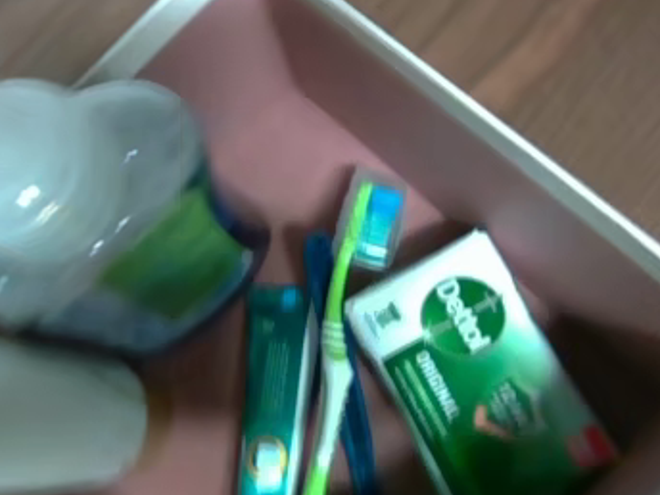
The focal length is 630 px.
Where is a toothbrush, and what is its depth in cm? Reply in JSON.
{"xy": [373, 212], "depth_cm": 23.0}
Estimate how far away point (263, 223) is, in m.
0.259
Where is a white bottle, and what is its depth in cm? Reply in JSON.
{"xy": [104, 254], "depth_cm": 16.0}
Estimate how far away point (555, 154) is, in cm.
24.1
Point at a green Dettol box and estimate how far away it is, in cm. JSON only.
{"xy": [513, 442], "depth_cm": 19.9}
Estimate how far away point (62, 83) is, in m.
0.300
